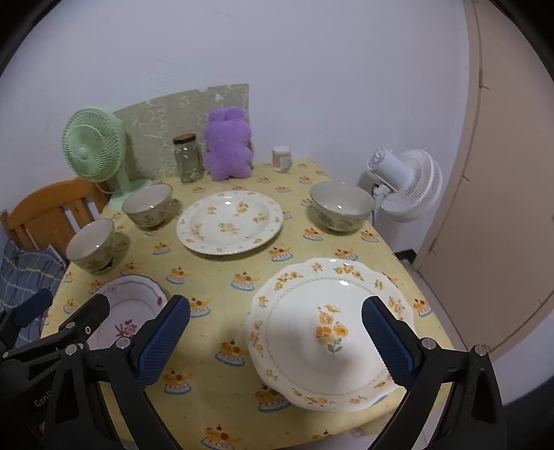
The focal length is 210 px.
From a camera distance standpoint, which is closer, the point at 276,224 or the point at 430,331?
the point at 430,331

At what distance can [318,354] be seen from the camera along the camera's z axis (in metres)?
0.227

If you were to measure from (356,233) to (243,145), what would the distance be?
39.0 centimetres

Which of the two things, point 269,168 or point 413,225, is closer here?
point 269,168

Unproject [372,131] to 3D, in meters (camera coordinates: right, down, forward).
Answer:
(0.374, -0.412, 0.693)

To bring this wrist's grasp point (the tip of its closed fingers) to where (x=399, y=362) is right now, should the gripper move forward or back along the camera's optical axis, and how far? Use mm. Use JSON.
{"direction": "back", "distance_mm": 66}

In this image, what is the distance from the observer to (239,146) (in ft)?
1.824

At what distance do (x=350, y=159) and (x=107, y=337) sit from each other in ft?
2.917

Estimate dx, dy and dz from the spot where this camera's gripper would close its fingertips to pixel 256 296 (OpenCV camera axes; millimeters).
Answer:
(-25, 38, 133)

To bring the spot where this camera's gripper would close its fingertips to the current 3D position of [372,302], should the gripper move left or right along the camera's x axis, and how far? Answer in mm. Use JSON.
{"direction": "right", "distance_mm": 49}

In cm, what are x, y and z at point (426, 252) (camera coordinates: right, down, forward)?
(96.8, 9.5, 111.7)

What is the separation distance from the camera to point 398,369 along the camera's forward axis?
0.207 feet

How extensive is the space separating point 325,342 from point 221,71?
0.710 m

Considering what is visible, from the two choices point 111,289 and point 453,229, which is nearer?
point 111,289

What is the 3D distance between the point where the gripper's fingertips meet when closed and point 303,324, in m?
0.156

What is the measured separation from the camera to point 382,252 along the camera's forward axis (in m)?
0.367

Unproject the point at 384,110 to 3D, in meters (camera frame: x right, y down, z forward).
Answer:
(0.421, -0.491, 0.642)

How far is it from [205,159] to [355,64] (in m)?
0.607

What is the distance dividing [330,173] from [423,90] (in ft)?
1.973

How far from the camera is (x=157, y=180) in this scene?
0.634 meters

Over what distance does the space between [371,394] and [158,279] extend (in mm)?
355

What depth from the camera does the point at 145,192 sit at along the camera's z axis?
44.2cm

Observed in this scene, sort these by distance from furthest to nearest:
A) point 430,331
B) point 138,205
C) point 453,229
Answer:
point 453,229
point 138,205
point 430,331

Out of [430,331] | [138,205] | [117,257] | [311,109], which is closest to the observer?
[430,331]

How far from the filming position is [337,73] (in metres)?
0.537

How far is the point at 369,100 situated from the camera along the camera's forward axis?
61.0 cm

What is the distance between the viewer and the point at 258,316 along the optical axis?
24.8 centimetres
